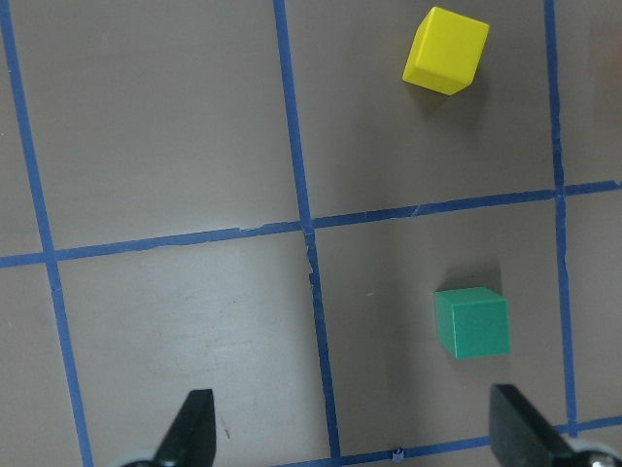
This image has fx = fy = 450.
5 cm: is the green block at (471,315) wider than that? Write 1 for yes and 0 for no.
1
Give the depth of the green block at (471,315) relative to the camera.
That's 39.1 cm.
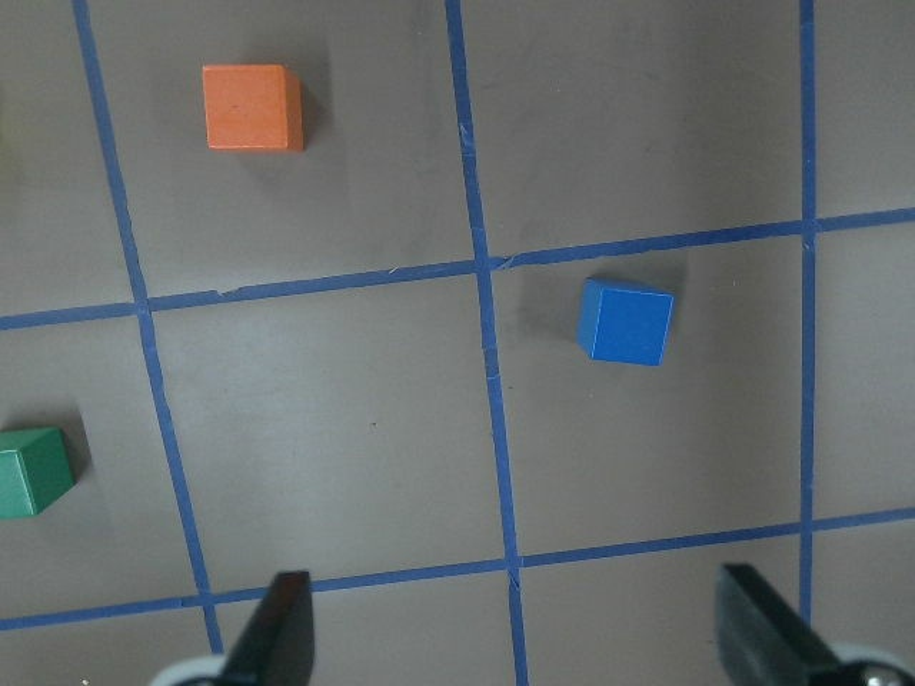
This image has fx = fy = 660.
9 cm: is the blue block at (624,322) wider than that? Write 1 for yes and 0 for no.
0
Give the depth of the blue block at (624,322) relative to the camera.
That's 44.4 cm.
